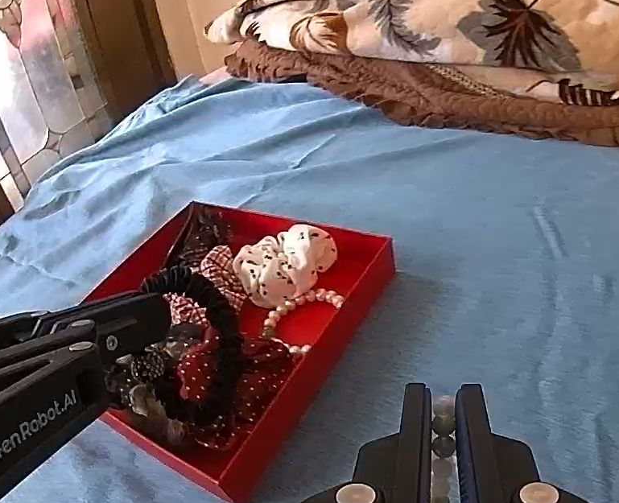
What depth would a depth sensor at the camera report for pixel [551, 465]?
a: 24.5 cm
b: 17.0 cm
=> a
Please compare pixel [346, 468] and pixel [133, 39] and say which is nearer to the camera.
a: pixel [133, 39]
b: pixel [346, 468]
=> b
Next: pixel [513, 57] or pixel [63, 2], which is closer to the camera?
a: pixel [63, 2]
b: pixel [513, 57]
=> b
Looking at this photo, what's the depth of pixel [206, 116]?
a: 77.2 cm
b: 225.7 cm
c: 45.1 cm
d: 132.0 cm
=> a
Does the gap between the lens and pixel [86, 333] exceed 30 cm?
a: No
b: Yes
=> a
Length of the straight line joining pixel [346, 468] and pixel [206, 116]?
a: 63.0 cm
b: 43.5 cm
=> a
